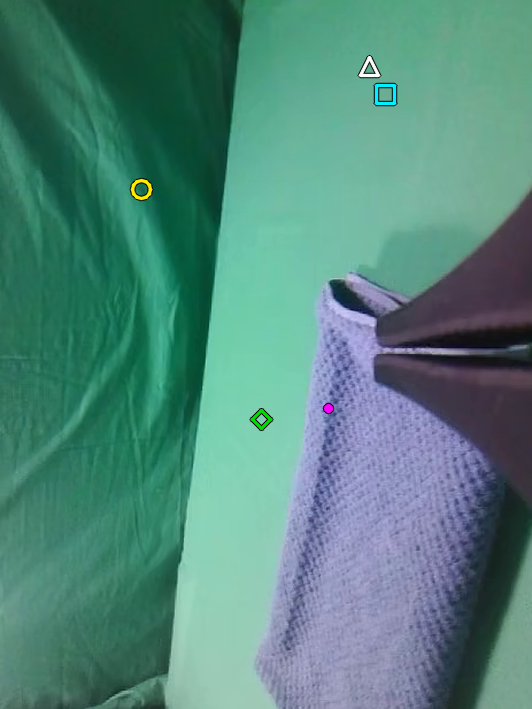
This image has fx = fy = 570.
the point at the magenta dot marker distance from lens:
44.4 centimeters
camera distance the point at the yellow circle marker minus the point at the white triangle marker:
23.7 centimeters
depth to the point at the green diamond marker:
62.1 centimeters
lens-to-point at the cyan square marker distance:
43.1 centimeters
